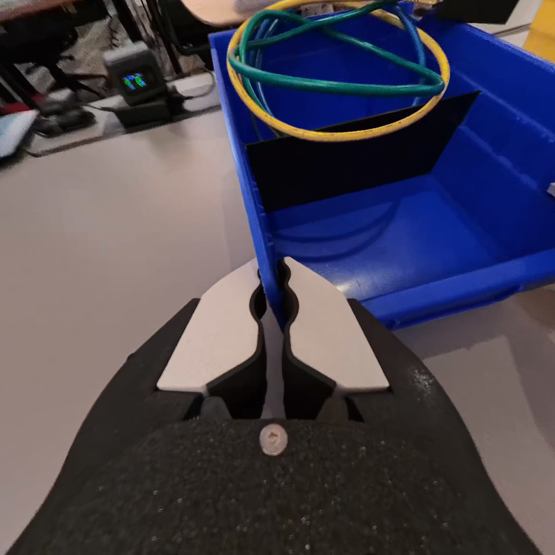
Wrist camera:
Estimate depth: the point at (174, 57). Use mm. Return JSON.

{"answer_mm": 1850}

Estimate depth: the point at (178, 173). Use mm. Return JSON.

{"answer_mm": 333}

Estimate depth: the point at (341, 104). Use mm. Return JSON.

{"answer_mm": 277}

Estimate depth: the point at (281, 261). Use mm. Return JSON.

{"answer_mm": 118}

